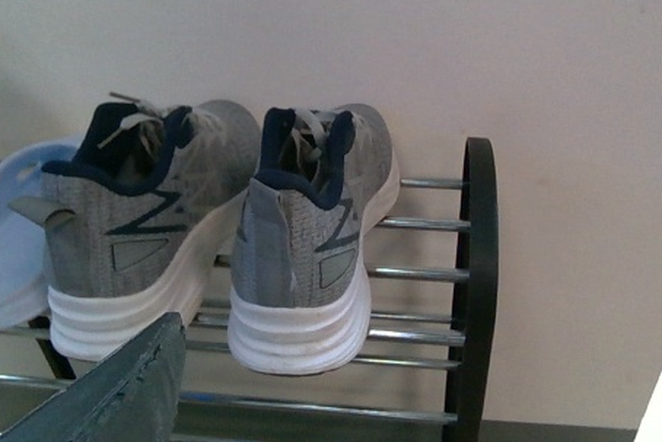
### Along the approach axis only, how far from the fingertips to the sneaker seen at (x=336, y=152) (millimeters)?
242 millimetres along the approach axis.

### Check whether the sneaker seen at (x=336, y=152) lies right of the TCP. True or false?
false

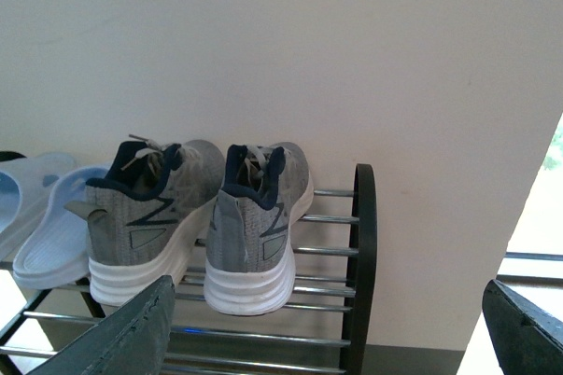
### Along the approach axis only, how far from the fingertips to the sneaker seen at (x=231, y=290) (millimeters)?
170 millimetres along the approach axis.

### Check whether the sneaker seen at (x=231, y=290) lies right of the TCP. True or false?
false

